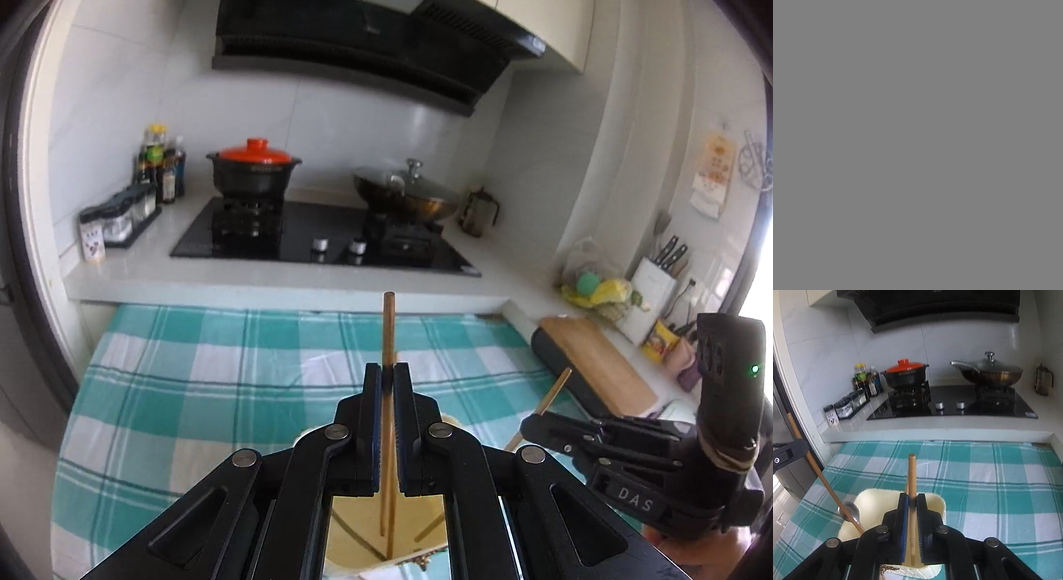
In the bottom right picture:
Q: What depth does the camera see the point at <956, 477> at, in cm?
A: 43.0 centimeters
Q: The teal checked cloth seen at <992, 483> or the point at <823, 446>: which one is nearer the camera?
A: The teal checked cloth seen at <992, 483>
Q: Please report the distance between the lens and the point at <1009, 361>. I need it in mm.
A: 836 millimeters
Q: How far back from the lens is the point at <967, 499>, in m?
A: 0.363 meters
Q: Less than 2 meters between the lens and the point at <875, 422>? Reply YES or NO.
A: YES
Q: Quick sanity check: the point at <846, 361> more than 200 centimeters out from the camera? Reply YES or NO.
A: NO
